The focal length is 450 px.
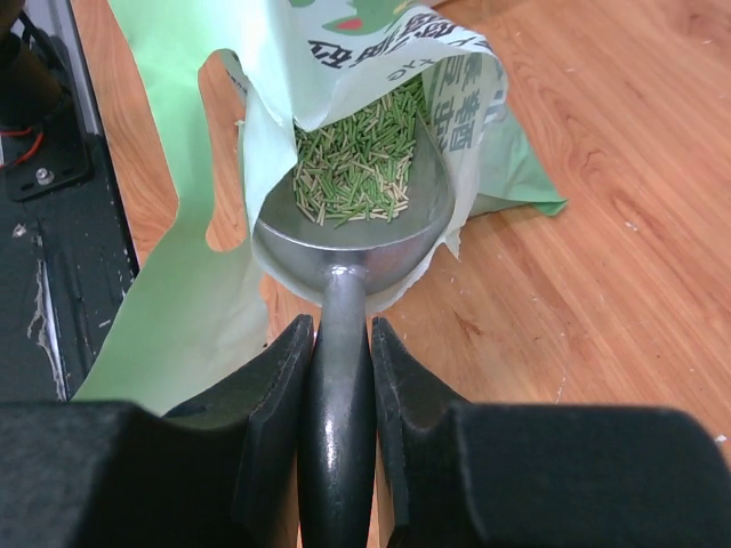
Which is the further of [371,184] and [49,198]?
[49,198]

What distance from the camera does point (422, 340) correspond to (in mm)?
305

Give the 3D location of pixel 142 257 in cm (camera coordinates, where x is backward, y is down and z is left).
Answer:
(-34.8, -1.1, 17.3)

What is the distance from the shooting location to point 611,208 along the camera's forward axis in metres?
0.339

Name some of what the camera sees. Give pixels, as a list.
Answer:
- grey metal scoop (344,244)

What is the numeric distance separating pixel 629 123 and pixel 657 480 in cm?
42.2

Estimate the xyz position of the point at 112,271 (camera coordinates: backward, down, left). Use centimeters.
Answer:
(-34.4, 0.0, 19.5)

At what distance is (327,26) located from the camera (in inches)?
7.86

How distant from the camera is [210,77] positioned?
428 millimetres

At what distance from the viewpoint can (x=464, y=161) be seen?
16.7cm

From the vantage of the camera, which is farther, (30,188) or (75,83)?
(75,83)

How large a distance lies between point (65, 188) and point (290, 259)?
32.2cm

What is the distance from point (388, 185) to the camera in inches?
7.35

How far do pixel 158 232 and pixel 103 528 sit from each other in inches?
14.17

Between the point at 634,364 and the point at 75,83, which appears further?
the point at 75,83

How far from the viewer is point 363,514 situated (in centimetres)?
9.4

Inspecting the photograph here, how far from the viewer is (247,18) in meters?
0.147

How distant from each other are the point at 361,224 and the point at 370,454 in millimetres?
97
